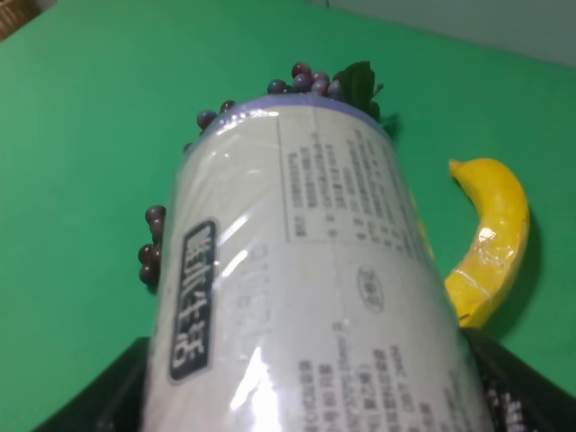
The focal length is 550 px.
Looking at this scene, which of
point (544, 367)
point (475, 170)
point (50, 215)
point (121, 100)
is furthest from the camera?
point (121, 100)

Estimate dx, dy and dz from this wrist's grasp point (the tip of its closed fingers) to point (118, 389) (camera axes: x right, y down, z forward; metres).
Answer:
(-0.031, -0.002, -0.029)

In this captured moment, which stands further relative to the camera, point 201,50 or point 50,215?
point 201,50

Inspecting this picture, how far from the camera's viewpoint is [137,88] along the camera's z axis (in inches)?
24.49

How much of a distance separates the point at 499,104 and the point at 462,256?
173 mm

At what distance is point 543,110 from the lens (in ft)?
1.609

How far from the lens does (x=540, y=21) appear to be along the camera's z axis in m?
0.495

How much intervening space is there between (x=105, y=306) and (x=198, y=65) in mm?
312

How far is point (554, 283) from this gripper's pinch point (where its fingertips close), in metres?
0.321

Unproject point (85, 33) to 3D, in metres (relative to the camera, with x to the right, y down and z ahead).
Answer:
(-0.263, -0.240, 0.716)

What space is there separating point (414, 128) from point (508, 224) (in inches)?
6.23

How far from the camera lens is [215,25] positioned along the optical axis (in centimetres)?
67.3

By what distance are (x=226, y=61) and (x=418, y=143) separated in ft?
0.835

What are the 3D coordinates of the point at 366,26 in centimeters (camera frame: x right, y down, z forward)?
(8.7, -21.5, 61.6)

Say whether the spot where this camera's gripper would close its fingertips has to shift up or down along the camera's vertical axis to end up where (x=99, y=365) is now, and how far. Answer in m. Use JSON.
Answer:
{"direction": "down", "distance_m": 0.079}

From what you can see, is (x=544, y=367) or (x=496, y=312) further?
(x=496, y=312)

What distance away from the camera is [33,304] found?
459 mm

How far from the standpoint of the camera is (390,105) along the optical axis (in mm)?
532

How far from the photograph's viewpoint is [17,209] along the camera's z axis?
53.7 centimetres

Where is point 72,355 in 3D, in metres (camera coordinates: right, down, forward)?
(-0.164, 0.103, 0.420)

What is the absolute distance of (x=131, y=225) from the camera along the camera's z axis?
1.617 feet

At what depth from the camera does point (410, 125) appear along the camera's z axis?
51.0cm

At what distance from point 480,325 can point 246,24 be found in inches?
18.37

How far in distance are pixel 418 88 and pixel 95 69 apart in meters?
0.382

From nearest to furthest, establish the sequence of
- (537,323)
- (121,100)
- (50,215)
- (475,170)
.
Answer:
1. (537,323)
2. (475,170)
3. (50,215)
4. (121,100)

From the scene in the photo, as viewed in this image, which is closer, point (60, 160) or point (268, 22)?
point (60, 160)

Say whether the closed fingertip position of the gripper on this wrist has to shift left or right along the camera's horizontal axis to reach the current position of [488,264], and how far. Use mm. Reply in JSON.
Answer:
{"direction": "right", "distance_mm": 129}
